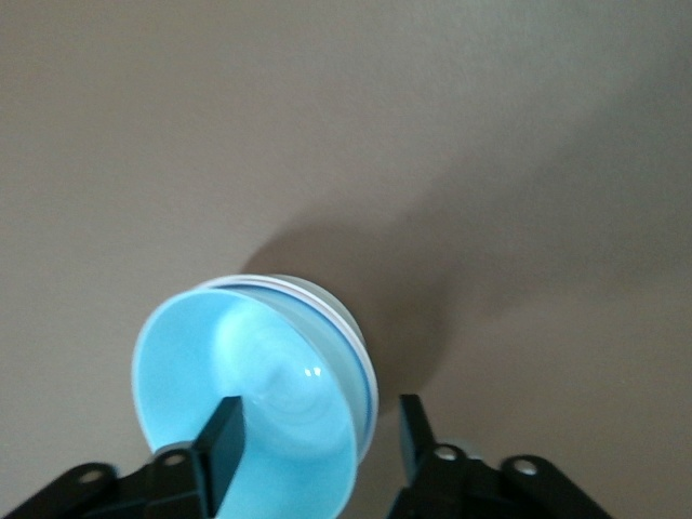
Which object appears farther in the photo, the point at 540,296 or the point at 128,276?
the point at 128,276

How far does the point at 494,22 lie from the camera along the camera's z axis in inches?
7.50

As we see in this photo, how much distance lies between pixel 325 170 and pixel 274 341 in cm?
9.4

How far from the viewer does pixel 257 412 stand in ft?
0.757

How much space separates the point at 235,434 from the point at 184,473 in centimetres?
4.0

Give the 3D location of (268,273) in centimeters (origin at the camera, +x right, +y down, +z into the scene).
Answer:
(-4.4, 0.7, 23.2)

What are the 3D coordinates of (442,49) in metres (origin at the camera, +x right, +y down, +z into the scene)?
(0.044, -0.100, 0.197)

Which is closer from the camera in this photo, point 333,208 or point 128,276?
point 333,208

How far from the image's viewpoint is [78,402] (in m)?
0.275

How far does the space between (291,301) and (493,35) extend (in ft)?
0.503

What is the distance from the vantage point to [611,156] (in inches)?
7.61

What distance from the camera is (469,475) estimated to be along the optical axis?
0.352 ft

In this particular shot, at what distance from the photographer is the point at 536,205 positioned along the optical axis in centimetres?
20.4

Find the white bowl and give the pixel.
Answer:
(348, 325)

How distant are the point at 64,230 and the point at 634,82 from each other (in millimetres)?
311

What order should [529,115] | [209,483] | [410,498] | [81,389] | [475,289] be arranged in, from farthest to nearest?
[81,389], [475,289], [529,115], [209,483], [410,498]

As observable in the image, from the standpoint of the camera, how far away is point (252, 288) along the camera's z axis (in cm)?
18.7

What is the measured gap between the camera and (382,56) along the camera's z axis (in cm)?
20.2
